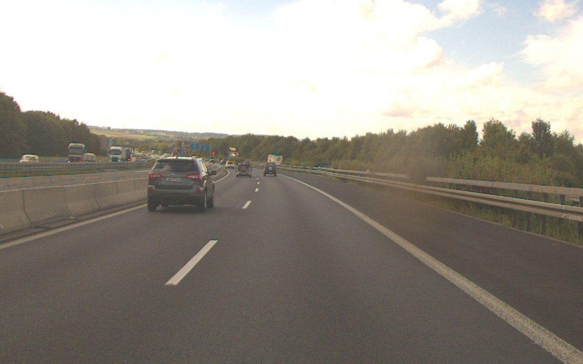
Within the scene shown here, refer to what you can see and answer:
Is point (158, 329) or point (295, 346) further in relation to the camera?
point (158, 329)

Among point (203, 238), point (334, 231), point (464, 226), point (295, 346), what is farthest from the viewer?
point (464, 226)

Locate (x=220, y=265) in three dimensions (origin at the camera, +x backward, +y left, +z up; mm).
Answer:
(-12122, 1090, -1223)

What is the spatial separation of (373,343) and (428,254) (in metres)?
7.32

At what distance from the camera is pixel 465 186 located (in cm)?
3057

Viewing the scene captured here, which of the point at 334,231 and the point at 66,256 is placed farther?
the point at 334,231

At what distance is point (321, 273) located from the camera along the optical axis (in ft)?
37.3

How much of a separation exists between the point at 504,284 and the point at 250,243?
6402 mm

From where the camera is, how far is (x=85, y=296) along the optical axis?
30.1 ft

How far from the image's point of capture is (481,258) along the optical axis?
13.5 m

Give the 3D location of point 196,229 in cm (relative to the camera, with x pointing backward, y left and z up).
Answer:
(-1876, 225, -107)

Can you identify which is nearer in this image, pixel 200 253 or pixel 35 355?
pixel 35 355

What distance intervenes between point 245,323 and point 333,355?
4.82 ft

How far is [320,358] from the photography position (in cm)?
643

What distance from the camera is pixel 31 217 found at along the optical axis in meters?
18.9

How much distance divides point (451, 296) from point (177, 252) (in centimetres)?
601

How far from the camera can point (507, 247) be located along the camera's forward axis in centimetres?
1546

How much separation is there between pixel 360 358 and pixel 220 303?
2.80 metres

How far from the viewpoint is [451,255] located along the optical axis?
14.0 m

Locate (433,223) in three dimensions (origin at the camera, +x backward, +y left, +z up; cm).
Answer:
(-2160, -391, -110)

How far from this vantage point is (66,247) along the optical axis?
47.8 ft

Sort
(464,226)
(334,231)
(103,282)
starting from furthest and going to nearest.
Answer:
(464,226) > (334,231) > (103,282)

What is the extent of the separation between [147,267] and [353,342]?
5.77 m
